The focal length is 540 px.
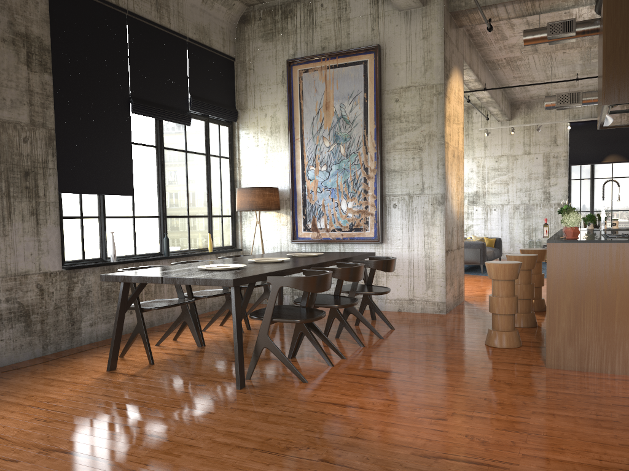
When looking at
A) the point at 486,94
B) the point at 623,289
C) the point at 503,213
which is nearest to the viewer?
the point at 623,289

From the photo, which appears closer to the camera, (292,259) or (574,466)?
(574,466)

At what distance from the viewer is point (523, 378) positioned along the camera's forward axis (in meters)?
5.02

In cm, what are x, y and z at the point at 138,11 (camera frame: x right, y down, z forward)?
(-245, -338, 759)

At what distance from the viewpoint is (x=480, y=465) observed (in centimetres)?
329

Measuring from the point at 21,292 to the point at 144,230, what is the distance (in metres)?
2.15

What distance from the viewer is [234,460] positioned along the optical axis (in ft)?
11.3

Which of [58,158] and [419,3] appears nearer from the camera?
[58,158]

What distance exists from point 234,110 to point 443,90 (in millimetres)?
3673

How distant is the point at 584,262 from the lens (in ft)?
16.9

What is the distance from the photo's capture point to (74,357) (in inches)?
243

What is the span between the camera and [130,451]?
3.61 meters

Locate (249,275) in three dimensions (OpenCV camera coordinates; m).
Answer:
(-0.61, 0.21, 5.06)

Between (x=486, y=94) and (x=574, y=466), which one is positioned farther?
(x=486, y=94)

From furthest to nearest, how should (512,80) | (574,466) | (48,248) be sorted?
(512,80) > (48,248) > (574,466)

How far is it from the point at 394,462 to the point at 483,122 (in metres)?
17.2

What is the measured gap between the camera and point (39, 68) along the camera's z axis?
6.22 meters

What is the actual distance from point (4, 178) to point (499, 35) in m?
9.82

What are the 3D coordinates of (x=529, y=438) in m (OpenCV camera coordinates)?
(1.45, 1.25, 3.68)

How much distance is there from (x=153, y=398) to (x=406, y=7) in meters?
6.70

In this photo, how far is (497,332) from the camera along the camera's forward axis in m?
6.23

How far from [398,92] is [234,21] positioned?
11.0ft

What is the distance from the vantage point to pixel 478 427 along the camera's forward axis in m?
3.89
